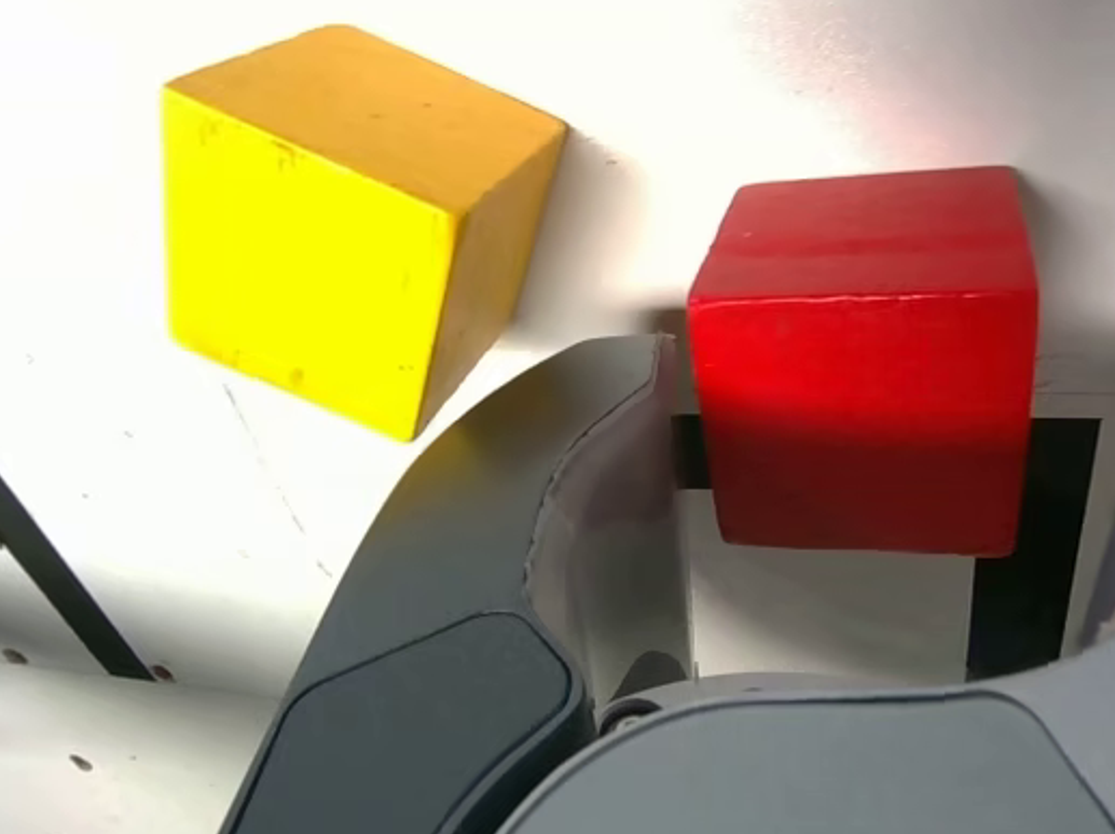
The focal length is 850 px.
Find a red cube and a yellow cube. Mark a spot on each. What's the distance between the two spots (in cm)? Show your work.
Red cube: at (863, 356), depth ~ 9.9 cm
Yellow cube: at (346, 214), depth ~ 10.6 cm
Difference across the image ~ 6.6 cm
Depth difference = 10.6 - 9.9 = 0.7 cm
Total distance = sqrt(difference across the image**2 + depth difference**2) = sqrt(6.6**2 + 0.7**2) = 6.6 cm
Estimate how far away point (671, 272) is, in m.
0.144
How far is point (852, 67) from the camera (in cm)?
11.9
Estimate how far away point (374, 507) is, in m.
0.198
